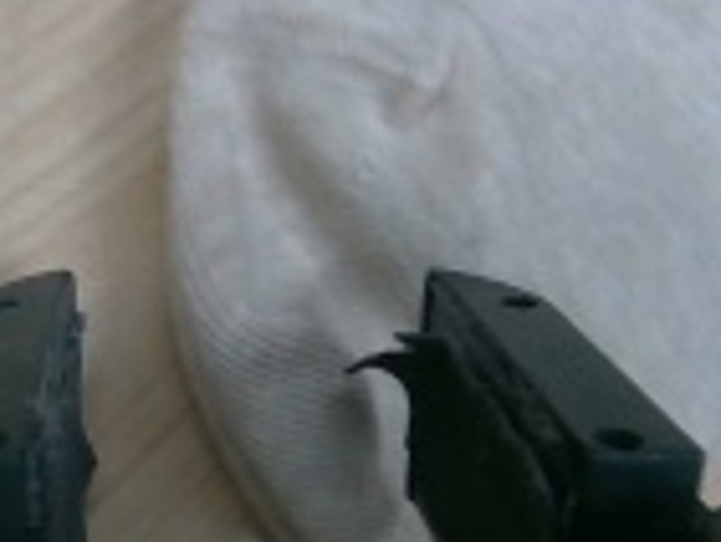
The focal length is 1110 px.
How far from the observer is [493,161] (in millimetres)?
129

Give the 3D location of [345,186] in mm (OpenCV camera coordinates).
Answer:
(-2, -8, 112)

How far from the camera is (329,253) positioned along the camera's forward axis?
11.0 centimetres

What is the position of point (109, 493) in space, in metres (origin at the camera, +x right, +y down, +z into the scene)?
(-0.026, 0.023, 0.111)

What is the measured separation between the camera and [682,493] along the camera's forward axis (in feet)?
0.246

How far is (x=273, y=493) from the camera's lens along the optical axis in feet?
0.378

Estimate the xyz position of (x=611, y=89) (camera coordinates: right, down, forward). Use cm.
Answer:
(2.8, -2.0, 13.7)

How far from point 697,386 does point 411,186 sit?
0.049 m

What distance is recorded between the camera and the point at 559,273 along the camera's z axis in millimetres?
133

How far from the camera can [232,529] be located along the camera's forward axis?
116 mm

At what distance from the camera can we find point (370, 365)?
108 millimetres

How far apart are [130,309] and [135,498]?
0.065 feet

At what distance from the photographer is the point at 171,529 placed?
11.3 cm

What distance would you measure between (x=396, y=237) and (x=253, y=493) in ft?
0.100

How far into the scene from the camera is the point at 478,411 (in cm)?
8.7
